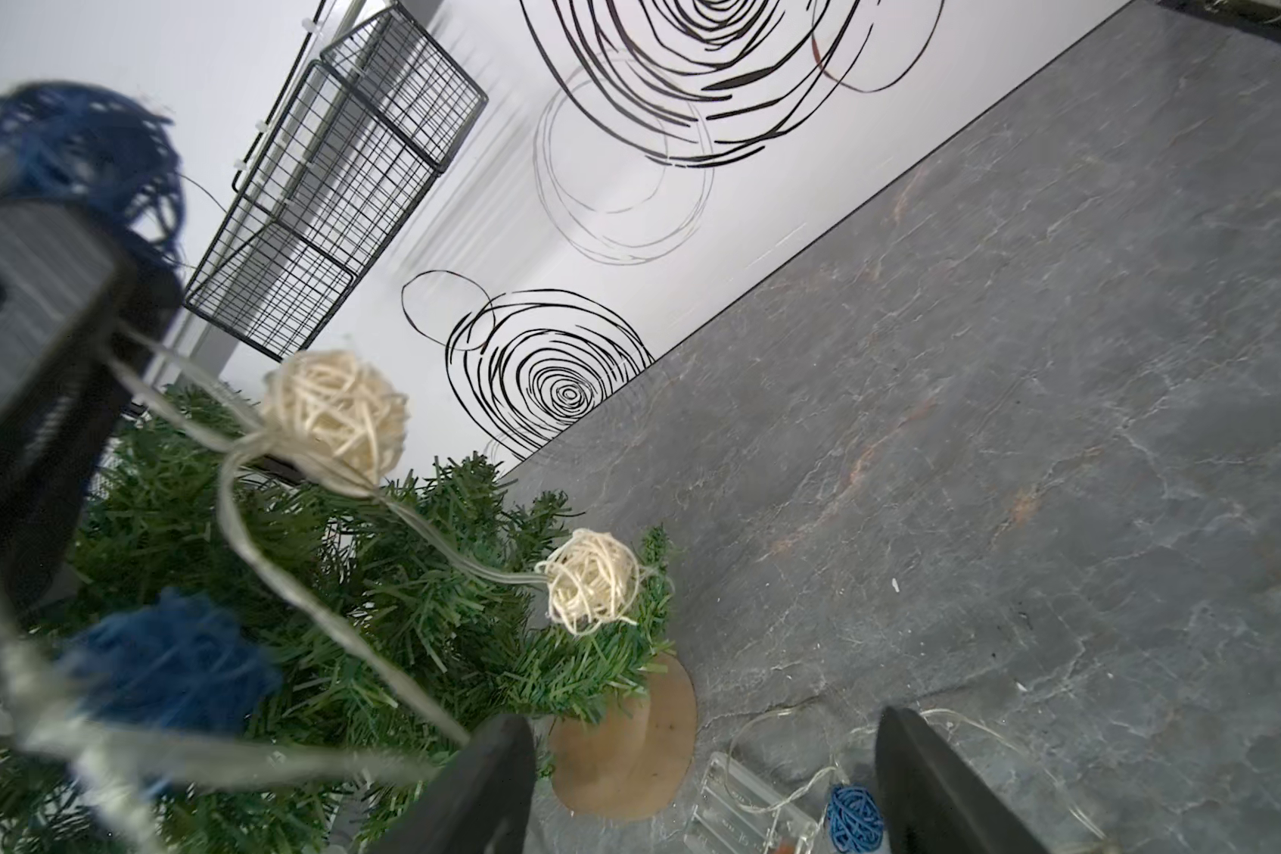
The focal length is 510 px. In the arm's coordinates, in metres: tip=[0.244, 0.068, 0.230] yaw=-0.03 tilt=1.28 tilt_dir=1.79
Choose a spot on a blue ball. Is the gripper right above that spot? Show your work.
Blue ball: pixel (856, 824)
Where the gripper would land: (1035, 849)
Error right in the image ≈ -0.077 m
Error up in the image ≈ 0.014 m
Image right, in the arm's axes = (cos(yaw), sin(yaw)) = (cos(-0.03), sin(-0.03)) = (1.000, -0.030)
Image up, in the arm's axes = (-sin(yaw), cos(yaw)) = (0.030, 1.000)
Move = error right · image right + error up · image up = -0.077 · (1.000, -0.030) + 0.014 · (0.030, 1.000) = (-0.077, 0.016) m
New position = tip + move = (0.244, 0.068) + (-0.077, 0.016) = (0.167, 0.084) m
Distance to move = √((-0.077)² + 0.016²) = 0.079 m
Lined up (within 0.02 m)? 0.079 ≥ 0.02, so no
